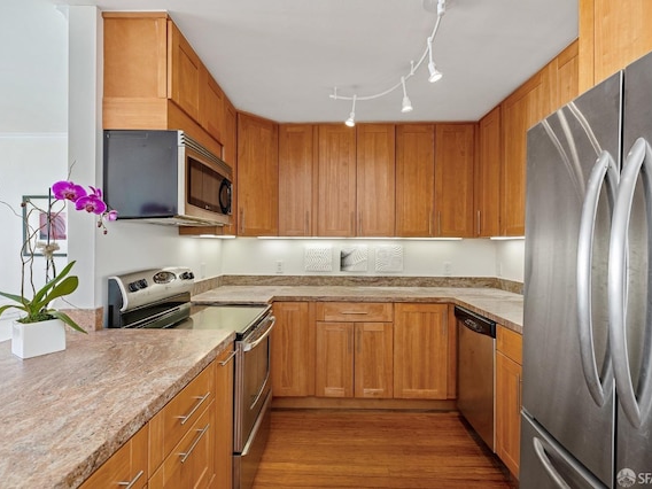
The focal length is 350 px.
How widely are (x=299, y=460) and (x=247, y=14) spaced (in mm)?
2454

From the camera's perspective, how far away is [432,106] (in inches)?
108

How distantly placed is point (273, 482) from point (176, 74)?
7.24 ft

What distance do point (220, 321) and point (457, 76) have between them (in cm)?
208

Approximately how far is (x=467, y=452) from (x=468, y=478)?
262 mm

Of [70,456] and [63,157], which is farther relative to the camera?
[63,157]

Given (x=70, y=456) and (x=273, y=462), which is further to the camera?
(x=273, y=462)

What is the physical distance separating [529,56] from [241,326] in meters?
2.20

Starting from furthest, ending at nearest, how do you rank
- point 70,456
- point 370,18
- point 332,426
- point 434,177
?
point 434,177 > point 332,426 > point 370,18 > point 70,456

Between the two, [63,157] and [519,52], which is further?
[63,157]

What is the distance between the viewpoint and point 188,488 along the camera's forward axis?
1.18 meters

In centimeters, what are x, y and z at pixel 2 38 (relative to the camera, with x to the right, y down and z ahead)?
(-172, -110, 189)

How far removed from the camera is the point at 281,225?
10.4ft

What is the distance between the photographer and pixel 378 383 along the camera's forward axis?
2798mm

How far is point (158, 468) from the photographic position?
0.97 metres

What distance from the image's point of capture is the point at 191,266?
2742 mm

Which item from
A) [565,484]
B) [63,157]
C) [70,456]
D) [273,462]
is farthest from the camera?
[63,157]

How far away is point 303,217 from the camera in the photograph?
10.4 ft

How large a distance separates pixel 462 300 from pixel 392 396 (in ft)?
3.08

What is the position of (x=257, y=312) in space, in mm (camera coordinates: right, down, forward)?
(-419, 419, 2175)

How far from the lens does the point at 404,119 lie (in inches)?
120

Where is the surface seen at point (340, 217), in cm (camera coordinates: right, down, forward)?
(13, -24, 315)

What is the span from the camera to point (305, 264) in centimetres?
340
